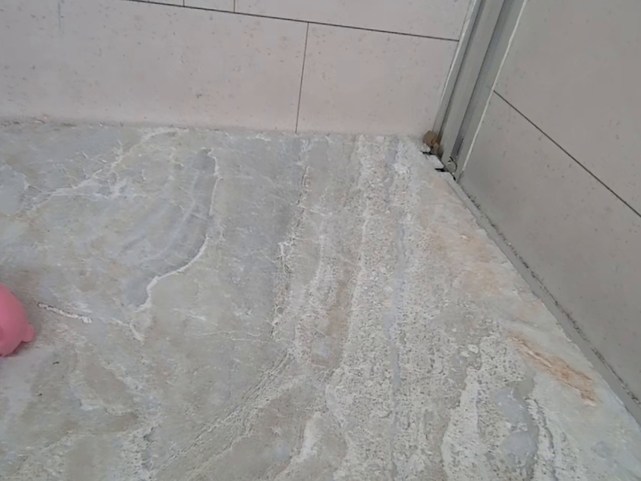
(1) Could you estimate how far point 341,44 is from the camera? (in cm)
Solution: 46.0 centimeters
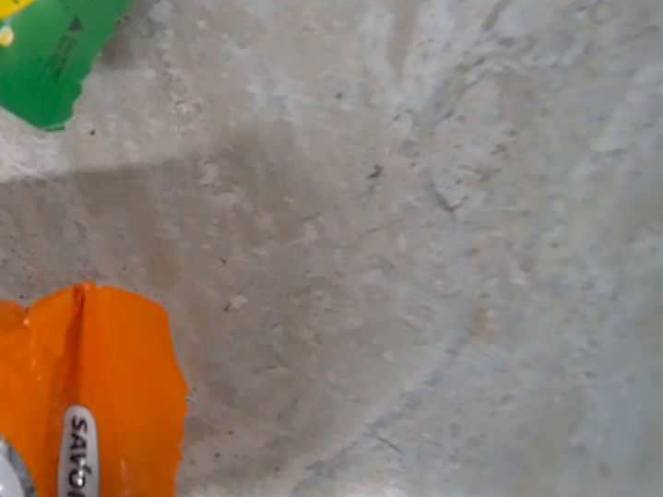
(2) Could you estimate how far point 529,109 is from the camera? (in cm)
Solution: 14.3 centimeters
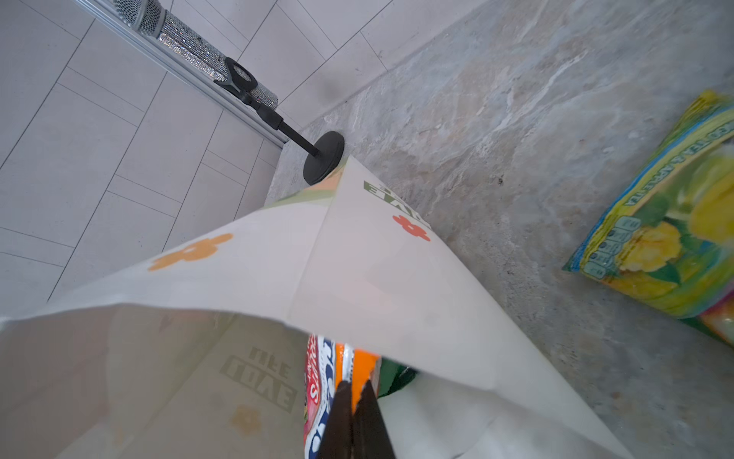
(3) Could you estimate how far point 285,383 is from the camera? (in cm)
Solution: 25.7 centimeters
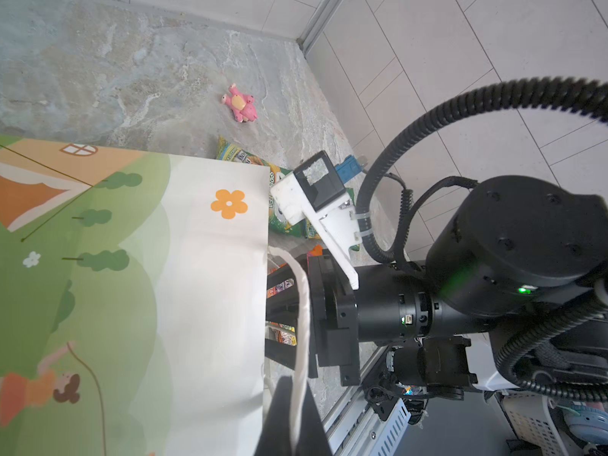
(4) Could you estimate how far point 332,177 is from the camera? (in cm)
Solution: 18.5 centimeters
